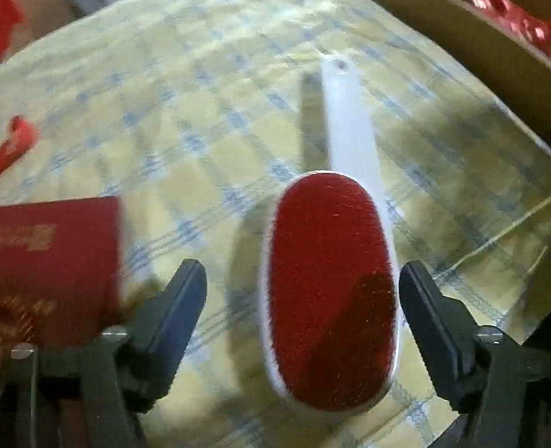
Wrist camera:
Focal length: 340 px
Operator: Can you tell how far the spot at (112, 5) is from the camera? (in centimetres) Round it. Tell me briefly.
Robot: The spot at (112, 5) sits about 28 cm away.
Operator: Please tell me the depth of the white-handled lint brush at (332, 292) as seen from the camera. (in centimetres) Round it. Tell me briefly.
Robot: Its depth is about 12 cm.
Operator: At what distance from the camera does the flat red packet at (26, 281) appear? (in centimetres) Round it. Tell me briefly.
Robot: It's about 14 cm away.
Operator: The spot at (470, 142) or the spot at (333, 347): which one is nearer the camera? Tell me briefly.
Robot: the spot at (333, 347)
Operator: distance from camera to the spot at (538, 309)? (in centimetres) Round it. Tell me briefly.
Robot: That's 15 cm.
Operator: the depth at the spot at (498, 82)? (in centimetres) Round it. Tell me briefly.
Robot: Close to 22 cm.
